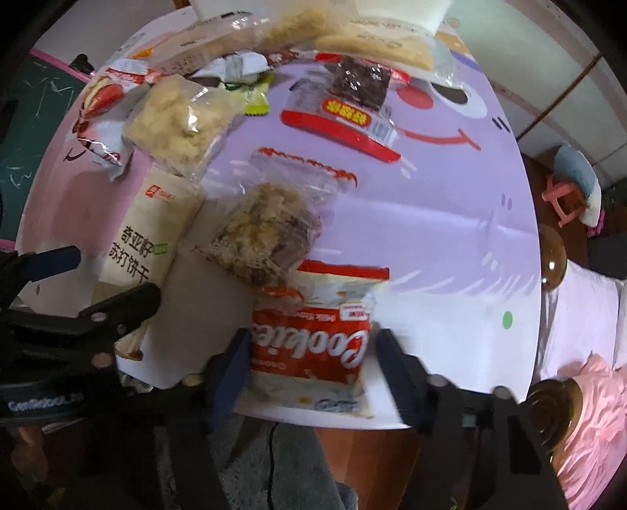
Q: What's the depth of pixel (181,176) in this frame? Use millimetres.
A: I'd say 128 millimetres.
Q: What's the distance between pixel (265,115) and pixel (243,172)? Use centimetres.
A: I'd say 5.1 centimetres.
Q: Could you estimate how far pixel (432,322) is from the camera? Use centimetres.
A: Depth: 12.3 centimetres.
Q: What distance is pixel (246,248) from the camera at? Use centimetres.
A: Estimated at 9.7 centimetres.
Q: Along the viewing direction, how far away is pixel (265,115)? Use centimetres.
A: 14.3 centimetres.
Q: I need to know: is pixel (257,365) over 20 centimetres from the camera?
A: Nope
